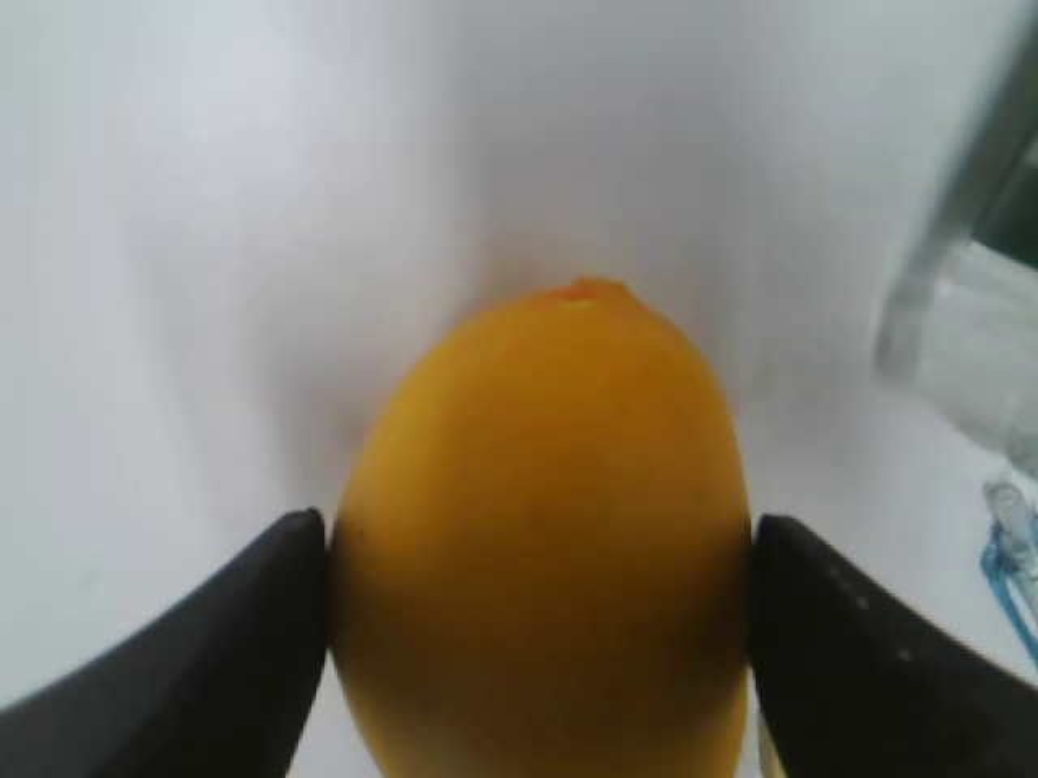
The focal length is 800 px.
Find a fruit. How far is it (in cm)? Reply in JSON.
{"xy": [542, 542], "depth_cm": 10.0}
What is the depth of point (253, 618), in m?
0.091
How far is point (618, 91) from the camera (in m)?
0.127
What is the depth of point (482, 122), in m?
0.128
